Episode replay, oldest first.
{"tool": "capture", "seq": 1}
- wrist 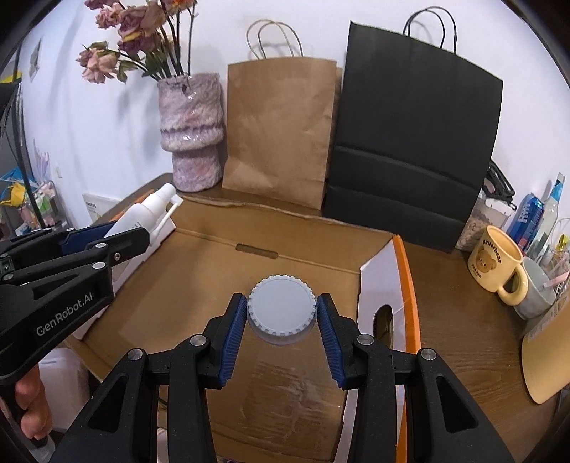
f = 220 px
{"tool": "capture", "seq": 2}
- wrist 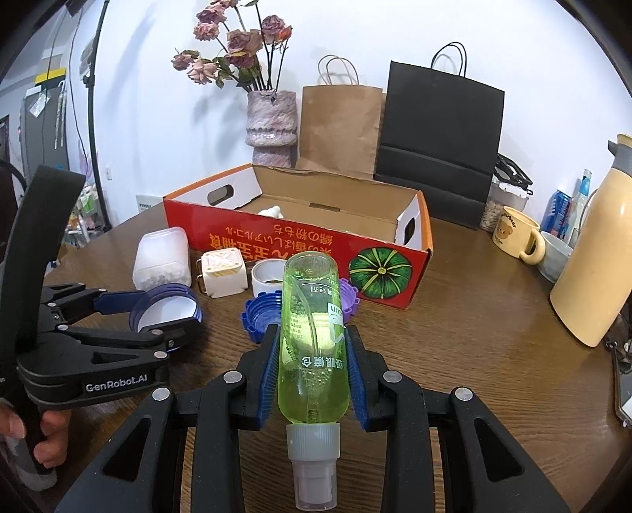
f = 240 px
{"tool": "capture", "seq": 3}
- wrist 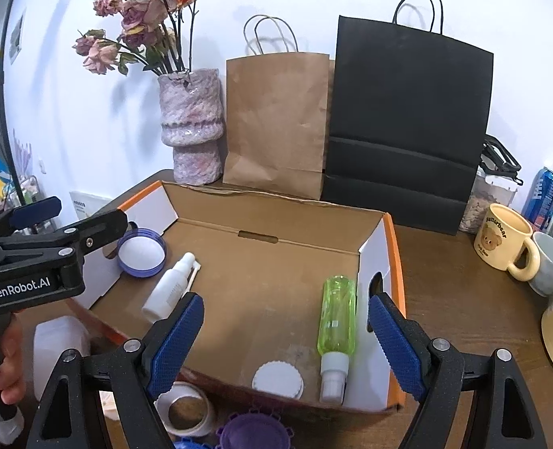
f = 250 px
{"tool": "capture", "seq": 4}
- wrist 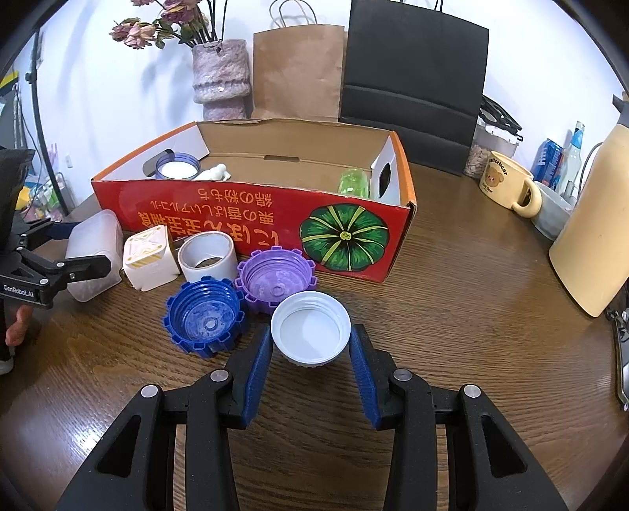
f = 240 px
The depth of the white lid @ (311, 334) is 11.5 centimetres.
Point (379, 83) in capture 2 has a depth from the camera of 44.7 centimetres.
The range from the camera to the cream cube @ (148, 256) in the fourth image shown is 14.8 centimetres.
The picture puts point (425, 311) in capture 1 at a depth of 21.8 centimetres.
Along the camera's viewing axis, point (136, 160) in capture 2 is 87.6 centimetres out.
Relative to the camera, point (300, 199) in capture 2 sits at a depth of 44.9 centimetres.
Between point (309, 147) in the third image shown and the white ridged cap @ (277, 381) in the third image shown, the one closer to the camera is the white ridged cap @ (277, 381) in the third image shown.
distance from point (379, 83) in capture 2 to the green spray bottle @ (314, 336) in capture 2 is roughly 60.9 centimetres
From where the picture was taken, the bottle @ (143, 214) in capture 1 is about 14.6 centimetres away.
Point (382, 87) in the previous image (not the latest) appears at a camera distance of 29.0 centimetres.
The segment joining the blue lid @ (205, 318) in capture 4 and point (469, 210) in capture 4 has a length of 34.7 centimetres.
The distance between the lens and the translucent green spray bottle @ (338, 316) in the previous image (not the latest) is 19.6 centimetres.
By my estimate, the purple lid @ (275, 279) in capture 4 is 16.2 centimetres from the camera.
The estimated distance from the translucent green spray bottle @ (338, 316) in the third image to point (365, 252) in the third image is 11.5 centimetres.
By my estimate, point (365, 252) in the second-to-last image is 28.7 centimetres from the camera.
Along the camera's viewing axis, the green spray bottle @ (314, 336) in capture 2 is 10.0 centimetres out.
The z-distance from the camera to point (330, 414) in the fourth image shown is 11.4 centimetres.
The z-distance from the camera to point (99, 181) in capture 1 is 66.3 centimetres.
